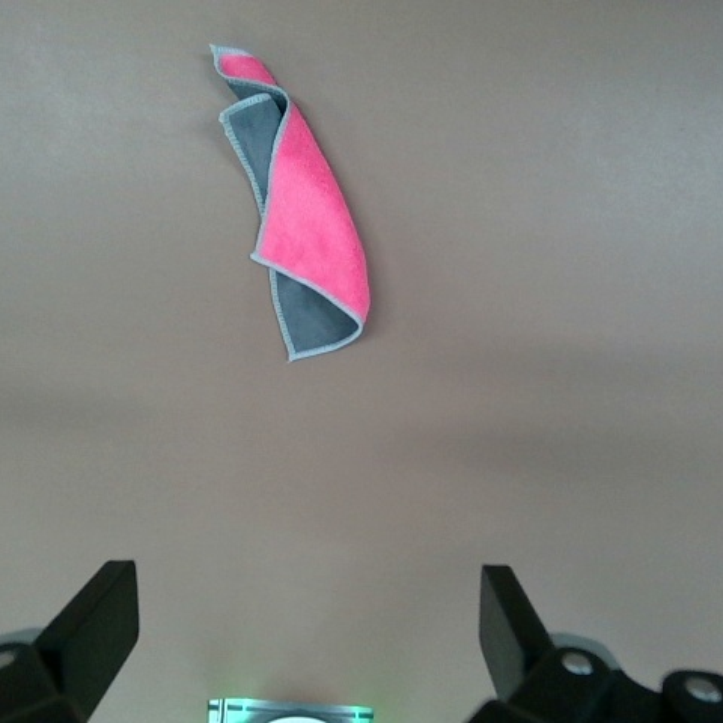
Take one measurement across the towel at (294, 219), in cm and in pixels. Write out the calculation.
Physical size ≈ 27.5 cm
Endpoints: (231, 49), (342, 345)
Size in pixels = √((342 − 231)² + (345 − 49)²) = 316 px
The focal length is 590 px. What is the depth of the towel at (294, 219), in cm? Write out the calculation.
Distance from the camera = focal length × physical size / size in pixels = 590 × 27.5 / 316 = 51.3 cm
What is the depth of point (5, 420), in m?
0.58
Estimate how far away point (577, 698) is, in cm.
9.5
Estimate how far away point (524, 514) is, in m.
0.62
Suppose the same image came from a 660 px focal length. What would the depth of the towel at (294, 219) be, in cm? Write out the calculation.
Distance from the camera = focal length × physical size / size in pixels = 660 × 27.5 / 316 = 57.4 cm
